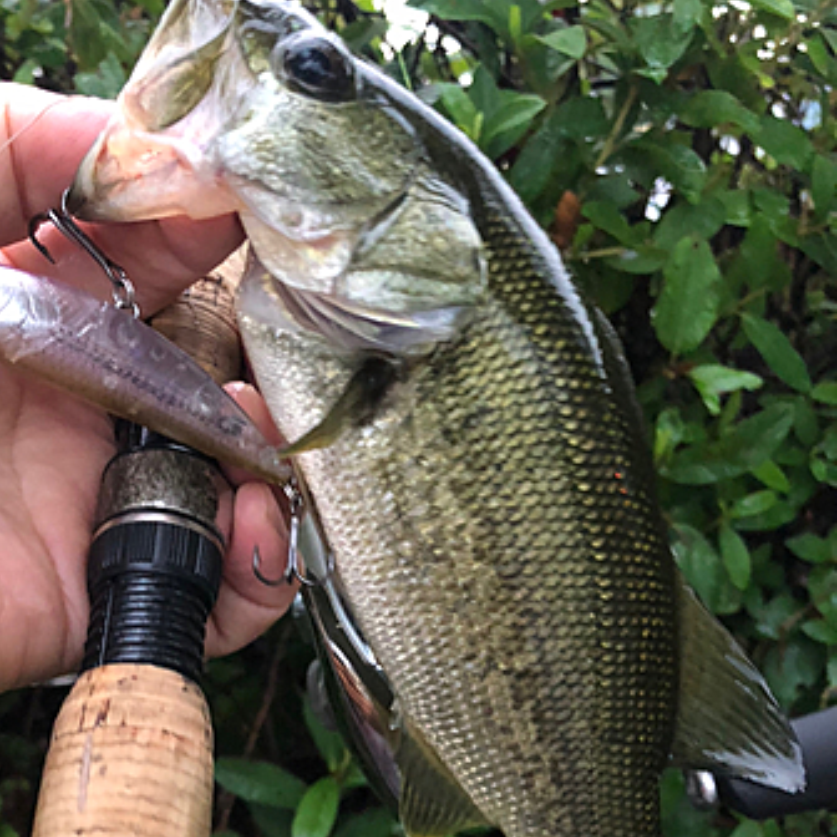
How far is it from the black rod grip @ (153, 559) over to the spot at pixel (185, 51)?
Options: 0.05 m | 0.01 m | 0.02 m | 0.09 m

0.09 m

Which is farther out, the spot at pixel (56, 499) or the black rod grip?
Options: the spot at pixel (56, 499) | the black rod grip

the spot at pixel (56, 499)

From the camera's point of view, is the spot at pixel (529, 775) more than 0.3 m away?
Options: No | Yes

No

Find the depth of the spot at pixel (509, 364).
Options: 0.18 m | 0.12 m

0.18 m

How far from the camera would you say the spot at pixel (185, 51) is?
Options: 0.28 m | 0.17 m

0.17 m

